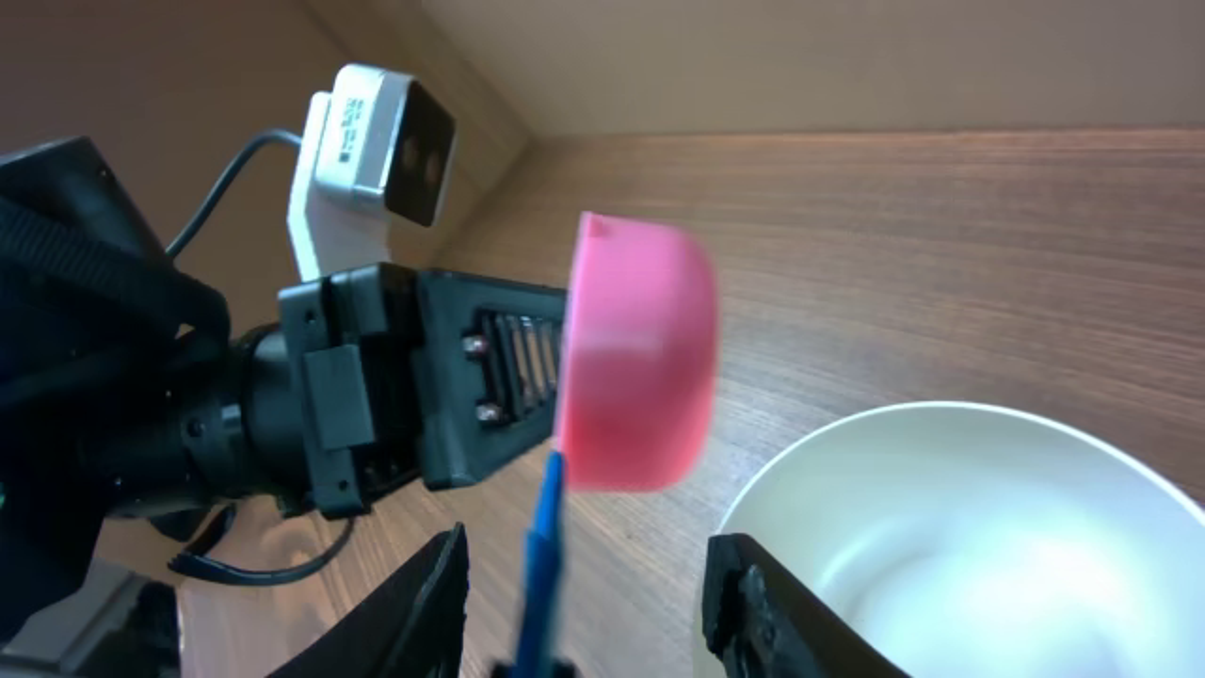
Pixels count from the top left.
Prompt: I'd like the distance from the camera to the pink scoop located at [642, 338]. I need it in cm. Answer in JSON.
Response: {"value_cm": 13.3}

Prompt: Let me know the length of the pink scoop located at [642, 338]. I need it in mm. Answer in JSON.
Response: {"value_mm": 65}

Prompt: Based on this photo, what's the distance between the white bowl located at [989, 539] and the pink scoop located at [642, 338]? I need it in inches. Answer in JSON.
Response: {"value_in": 8.1}

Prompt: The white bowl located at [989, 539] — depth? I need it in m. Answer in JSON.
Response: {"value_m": 0.247}

